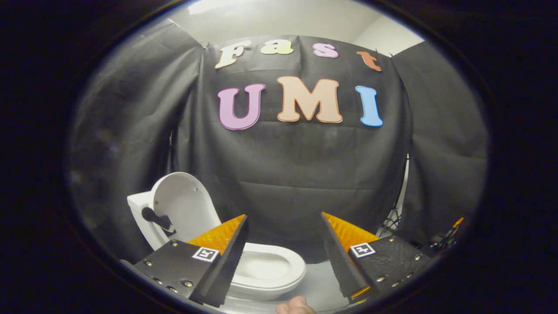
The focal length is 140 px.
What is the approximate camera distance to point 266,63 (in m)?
0.703

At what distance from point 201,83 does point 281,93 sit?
1.998ft

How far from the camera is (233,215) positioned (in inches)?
30.58

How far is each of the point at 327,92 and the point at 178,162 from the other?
994mm

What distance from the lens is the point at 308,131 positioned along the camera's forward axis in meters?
0.716

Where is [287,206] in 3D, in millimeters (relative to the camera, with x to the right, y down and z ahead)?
(26, 271, 731)

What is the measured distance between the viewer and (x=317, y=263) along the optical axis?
2.370 feet

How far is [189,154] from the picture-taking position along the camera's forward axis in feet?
2.480

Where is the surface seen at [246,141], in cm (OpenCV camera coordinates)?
(-19.9, -13.5, 75.4)

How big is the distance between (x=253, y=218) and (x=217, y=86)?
0.988 metres

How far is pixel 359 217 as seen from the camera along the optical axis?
696 millimetres

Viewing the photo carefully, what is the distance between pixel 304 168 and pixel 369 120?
0.501 m

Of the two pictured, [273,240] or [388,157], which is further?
[273,240]

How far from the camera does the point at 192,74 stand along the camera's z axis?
67.0 cm

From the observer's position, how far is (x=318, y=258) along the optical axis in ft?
2.361

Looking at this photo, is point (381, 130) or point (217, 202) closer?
point (381, 130)

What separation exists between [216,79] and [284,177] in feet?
2.859

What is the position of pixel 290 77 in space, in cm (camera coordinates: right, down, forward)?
(4.6, -56.6, 69.3)

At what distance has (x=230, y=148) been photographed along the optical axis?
29.96 inches

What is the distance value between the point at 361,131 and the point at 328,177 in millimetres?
347
